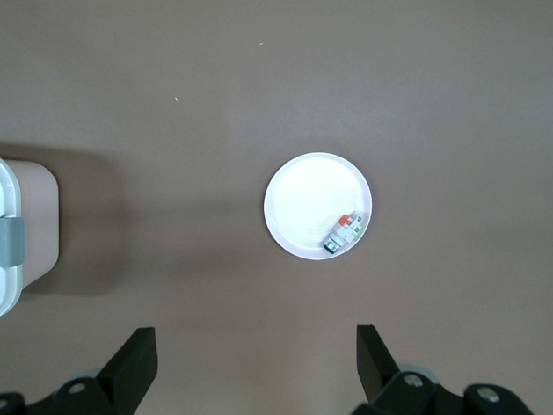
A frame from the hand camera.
### How far does the spot at pixel (301, 134) sit from the spot at pixel (16, 25) (cm)? Return JSON.
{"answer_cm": 49.3}

### Along the viewing direction, how far away is the spot at pixel (301, 134) (cm)? Return JSON.
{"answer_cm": 57.9}

### camera to the spot at pixel (353, 239) distance pls
Answer in cm. Return JSON.
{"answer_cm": 58.3}

### What's the distance to the spot at pixel (16, 25) from the camera position (cm)? Return JSON.
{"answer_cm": 54.9}

### I'd like the distance from the camera to the spot at pixel (115, 37). Answer in cm. Return JSON.
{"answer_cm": 55.4}

### Say how far the spot at pixel (353, 239) is from the spot at pixel (59, 86). Answer in cm. Return JSON.
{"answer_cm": 55.6}

### please estimate depth for the spot at pixel (482, 341)
Answer in cm. Return JSON.
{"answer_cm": 63.7}

### How far apart are the spot at pixel (115, 37) and the spot at pixel (482, 341) in real space, point to point (cm)? Return JSON.
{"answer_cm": 84.8}

